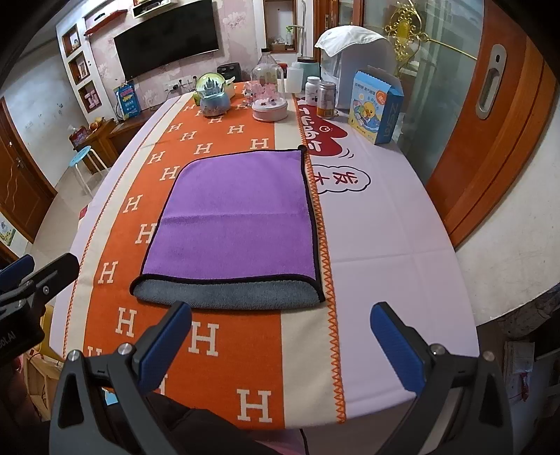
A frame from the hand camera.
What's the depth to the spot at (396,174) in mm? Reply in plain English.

Close to 424 millimeters.

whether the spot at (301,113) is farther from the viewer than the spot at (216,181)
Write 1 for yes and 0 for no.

1

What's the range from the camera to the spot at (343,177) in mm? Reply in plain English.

Its depth is about 417 millimeters.

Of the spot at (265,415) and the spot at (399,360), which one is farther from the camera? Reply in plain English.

The spot at (265,415) is more distant.

